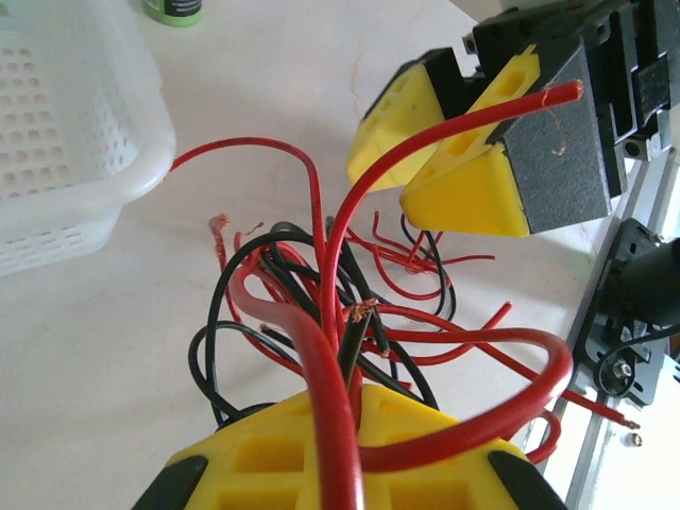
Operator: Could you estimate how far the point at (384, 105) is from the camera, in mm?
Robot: From where the picture was taken, the point at (384, 105) is about 203 mm away.
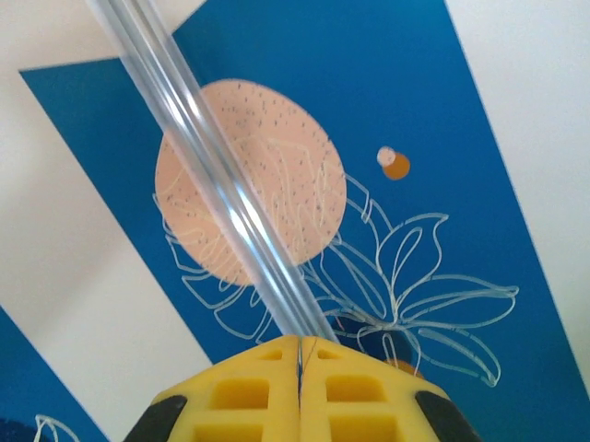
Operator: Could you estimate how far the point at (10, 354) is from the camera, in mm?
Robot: From where the picture was taken, the point at (10, 354) is about 251 mm away.
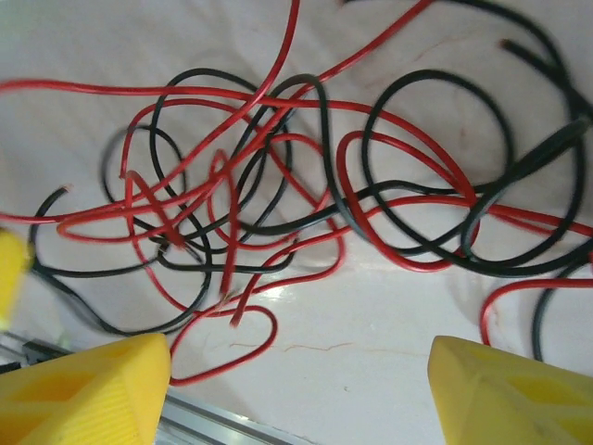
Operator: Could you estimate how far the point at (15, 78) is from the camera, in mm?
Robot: From where the picture was taken, the point at (15, 78) is about 293 mm away.
